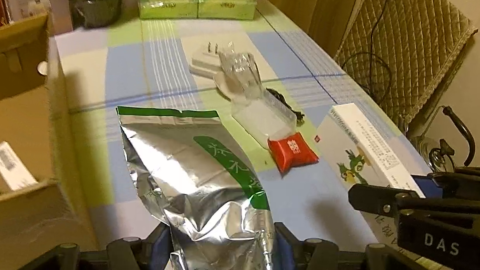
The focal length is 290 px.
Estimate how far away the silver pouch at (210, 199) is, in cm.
14.4
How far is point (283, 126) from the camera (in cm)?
37.3
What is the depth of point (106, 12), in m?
0.531
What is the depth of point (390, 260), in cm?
7.9
